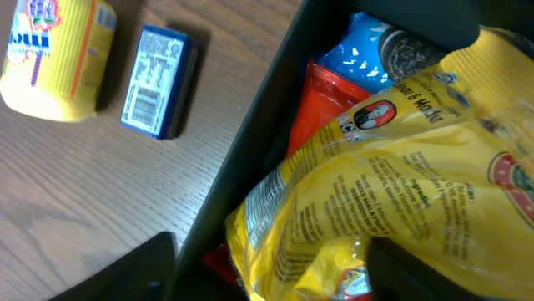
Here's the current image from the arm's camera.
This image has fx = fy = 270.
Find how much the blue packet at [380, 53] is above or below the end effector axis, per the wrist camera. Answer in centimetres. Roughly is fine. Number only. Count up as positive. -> 6
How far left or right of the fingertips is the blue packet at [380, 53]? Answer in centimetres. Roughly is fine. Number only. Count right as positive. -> 6
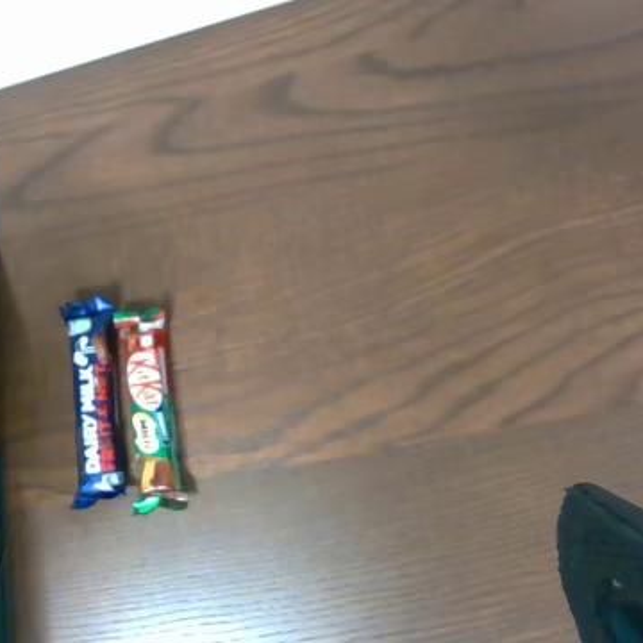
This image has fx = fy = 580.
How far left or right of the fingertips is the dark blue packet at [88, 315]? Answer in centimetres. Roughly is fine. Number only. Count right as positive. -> -13
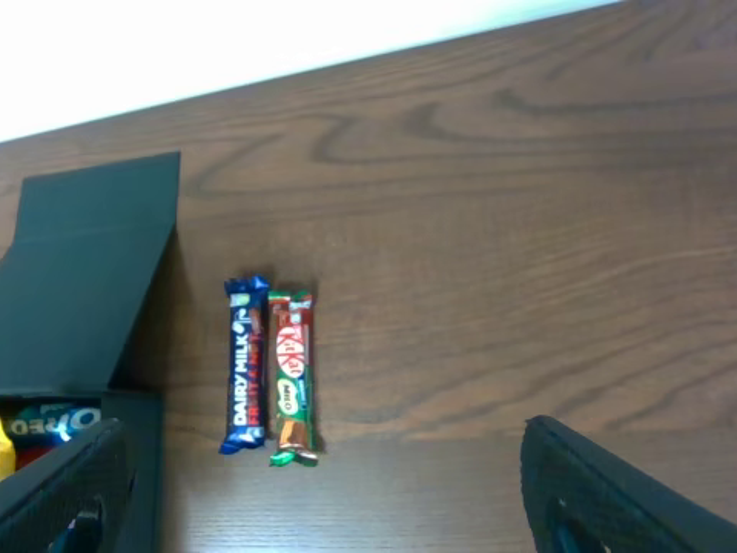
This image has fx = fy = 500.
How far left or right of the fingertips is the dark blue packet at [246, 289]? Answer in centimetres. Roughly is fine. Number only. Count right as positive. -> -6
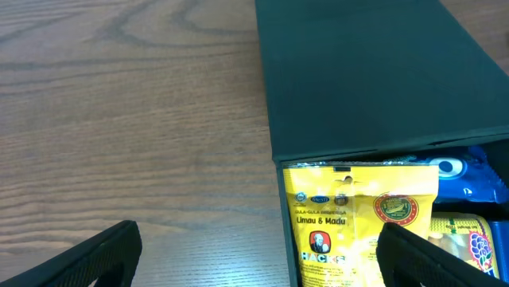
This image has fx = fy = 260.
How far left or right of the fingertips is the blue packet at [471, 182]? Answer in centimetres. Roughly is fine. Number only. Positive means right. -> 19
